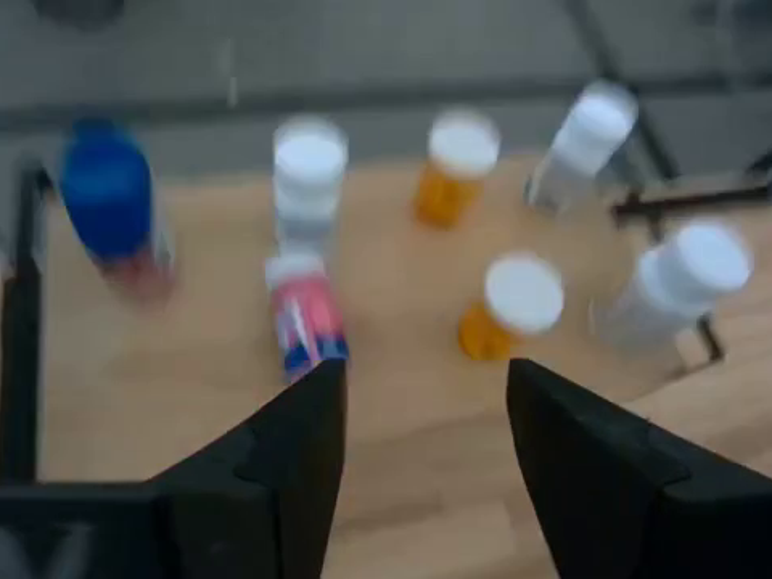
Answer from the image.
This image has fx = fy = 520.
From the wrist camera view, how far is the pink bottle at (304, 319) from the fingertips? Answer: 191 millimetres
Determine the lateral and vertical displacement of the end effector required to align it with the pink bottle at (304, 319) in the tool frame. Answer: left 56 millimetres and down 58 millimetres
